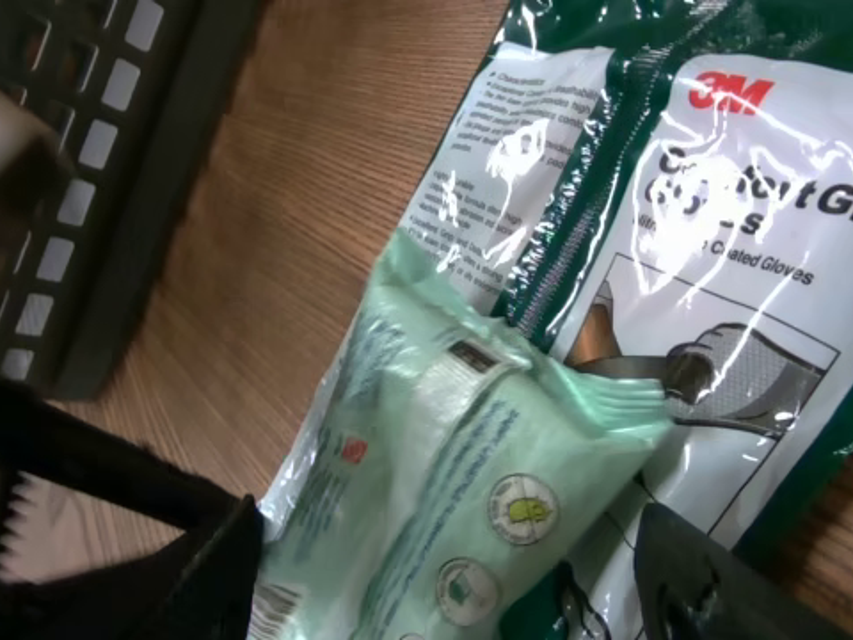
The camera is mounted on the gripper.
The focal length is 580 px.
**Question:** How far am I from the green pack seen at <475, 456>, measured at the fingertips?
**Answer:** 16 millimeters

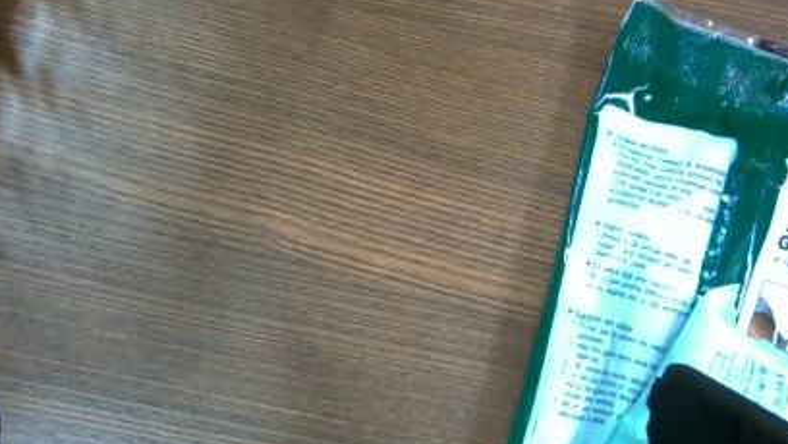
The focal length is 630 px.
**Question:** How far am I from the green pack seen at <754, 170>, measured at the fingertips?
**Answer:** 215 millimeters

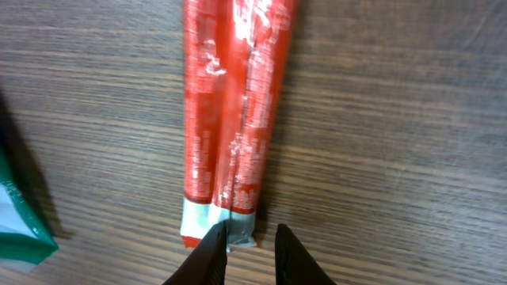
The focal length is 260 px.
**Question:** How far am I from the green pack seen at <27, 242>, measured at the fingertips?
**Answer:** 138 millimeters

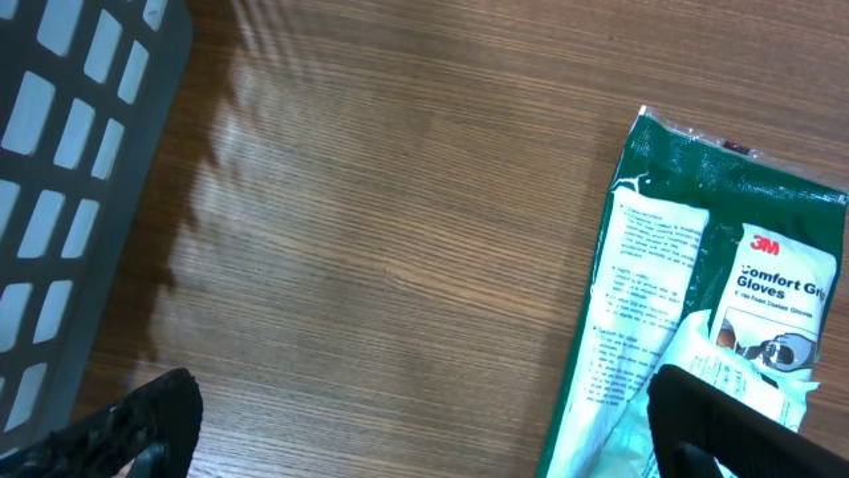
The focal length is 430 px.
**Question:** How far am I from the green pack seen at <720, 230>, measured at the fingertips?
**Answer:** 215 millimeters

